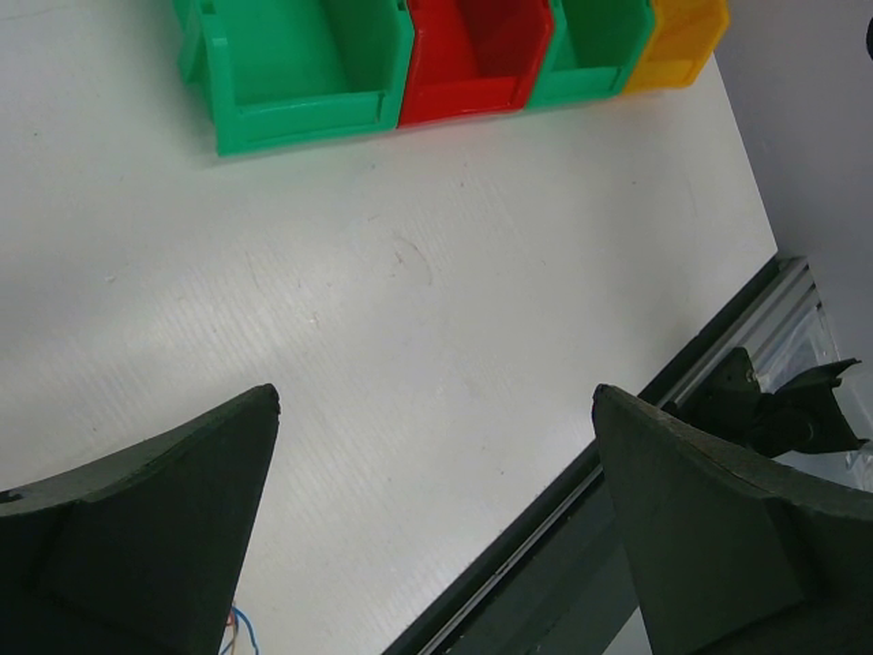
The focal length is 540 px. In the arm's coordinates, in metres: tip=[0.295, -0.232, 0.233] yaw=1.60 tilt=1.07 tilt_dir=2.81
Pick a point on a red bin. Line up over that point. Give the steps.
Red bin: at (480, 48)
Spot straight below the gripper: (247, 385)
Error right in the picture ≈ 0.164 m
Error up in the picture ≈ 0.263 m
Picture right, in the arm's axes = (cos(yaw), sin(yaw)) = (cos(1.60), sin(1.60)) = (-0.029, 1.000)
Picture up, in the arm's axes = (-sin(yaw), cos(yaw)) = (-1.000, -0.029)
Move = error right × picture right + error up × picture up = 0.164 × (-0.029, 1.000) + 0.263 × (-1.000, -0.029) = (-0.268, 0.156) m
Target = tip + move = (0.295, -0.232) + (-0.268, 0.156) = (0.027, -0.076) m
Distance to move = √((-0.268)² + 0.156²) = 0.310 m
Already lined up (within 0.02 m)? 0.310 ≥ 0.02, so no
